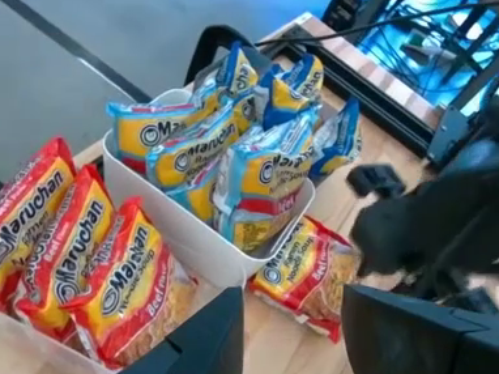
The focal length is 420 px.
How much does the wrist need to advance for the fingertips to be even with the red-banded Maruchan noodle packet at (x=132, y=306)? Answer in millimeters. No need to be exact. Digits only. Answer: 185
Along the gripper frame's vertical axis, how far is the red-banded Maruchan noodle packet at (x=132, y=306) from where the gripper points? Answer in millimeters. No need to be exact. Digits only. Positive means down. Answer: +106
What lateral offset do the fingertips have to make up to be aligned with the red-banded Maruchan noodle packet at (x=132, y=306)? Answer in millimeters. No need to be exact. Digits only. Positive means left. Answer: +102
